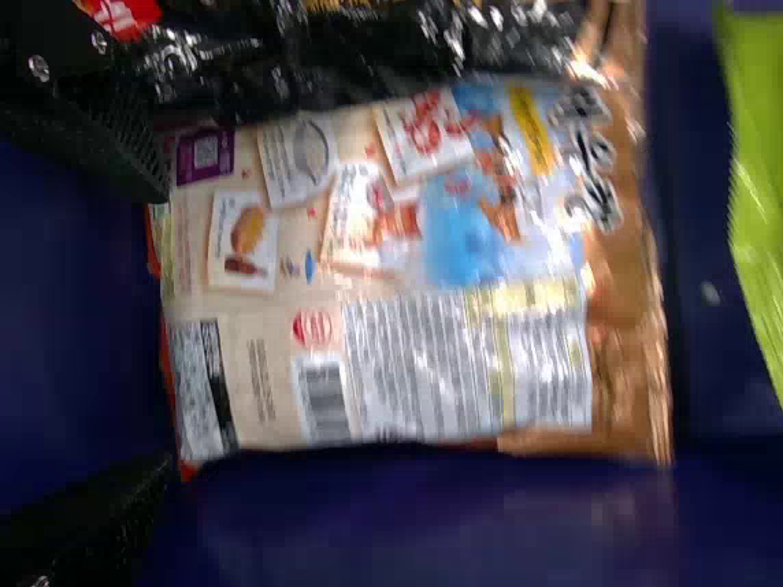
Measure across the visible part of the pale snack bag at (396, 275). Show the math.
Actual size ≈ 19.9 cm
Edges: (163, 282), (654, 269)
Size in the image = √((654 - 163)² + (282 - 269)²) = 491 px
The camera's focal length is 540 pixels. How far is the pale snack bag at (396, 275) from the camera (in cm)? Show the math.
Depth = focal length · actual size / size in the image = 540 · 19.9 / 491 = 21.9 cm
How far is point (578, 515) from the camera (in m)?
0.180
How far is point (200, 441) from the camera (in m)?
0.231
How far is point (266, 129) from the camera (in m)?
0.216
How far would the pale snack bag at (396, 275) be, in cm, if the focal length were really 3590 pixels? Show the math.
Depth = focal length · actual size / size in the image = 3590 · 19.9 / 491 = 145.5 cm
